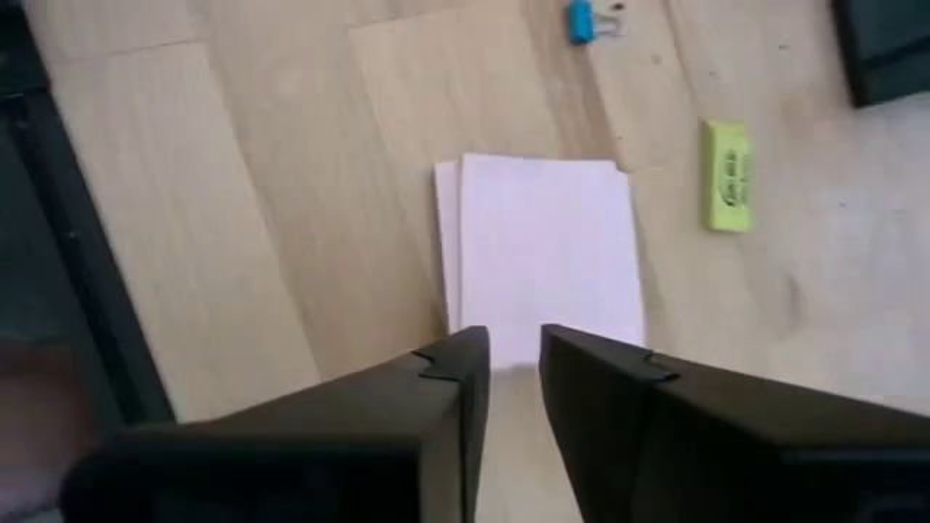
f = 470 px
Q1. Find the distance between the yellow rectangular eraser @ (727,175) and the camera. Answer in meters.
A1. 0.222 m

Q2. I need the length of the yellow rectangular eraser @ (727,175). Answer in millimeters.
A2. 52 mm

